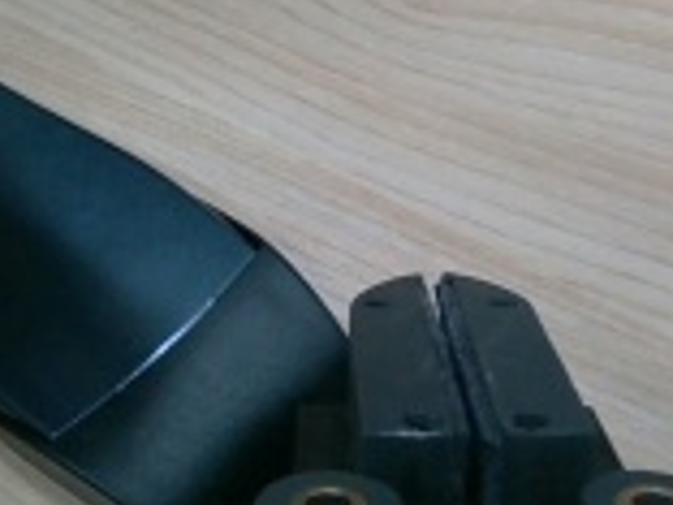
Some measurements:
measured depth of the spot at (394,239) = 16.5 cm
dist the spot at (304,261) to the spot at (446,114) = 4.3 cm
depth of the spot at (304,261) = 16.5 cm
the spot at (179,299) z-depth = 14.5 cm
